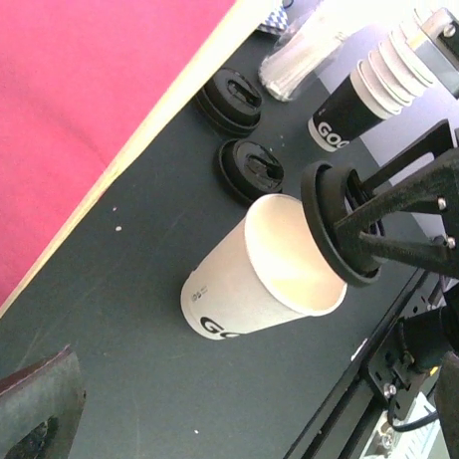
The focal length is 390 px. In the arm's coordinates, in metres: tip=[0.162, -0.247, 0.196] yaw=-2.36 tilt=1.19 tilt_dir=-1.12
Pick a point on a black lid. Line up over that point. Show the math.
Black lid: at (253, 173)
Spot straight below the gripper: (49, 455)
Gap right in the picture ~ 0.115 m
Gap up in the picture ~ 0.272 m
Picture right, in the arm's axes = (cos(yaw), sin(yaw)) = (cos(-2.36), sin(-2.36)) = (-0.710, -0.704)
Picture up, in the arm's axes = (-sin(yaw), cos(yaw)) = (0.704, -0.710)
Move = gap right * picture right + gap up * picture up = 0.115 * (-0.710, -0.704) + 0.272 * (0.704, -0.710) = (0.110, -0.274) m
New position = tip + move = (0.162, -0.247) + (0.110, -0.274) = (0.272, -0.521) m
Length of the move = sqrt(0.110**2 + (-0.274)**2) = 0.295 m
Lined up already (within 0.02 m)? 0.295 >= 0.02, so no
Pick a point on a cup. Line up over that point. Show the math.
Cup: at (267, 276)
Spot straight below the gripper: (49, 455)
Gap right in the picture ~ 0.065 m
Gap up in the picture ~ 0.089 m
Picture right, in the arm's axes = (cos(yaw), sin(yaw)) = (cos(-2.36), sin(-2.36)) = (-0.710, -0.704)
Picture up, in the arm's axes = (-sin(yaw), cos(yaw)) = (0.704, -0.710)
Move = gap right * picture right + gap up * picture up = 0.065 * (-0.710, -0.704) + 0.089 * (0.704, -0.710) = (0.017, -0.109) m
New position = tip + move = (0.162, -0.247) + (0.017, -0.109) = (0.179, -0.356) m
Length of the move = sqrt(0.017**2 + (-0.109)**2) = 0.110 m
Lined up already (within 0.02 m)? 0.110 >= 0.02, so no
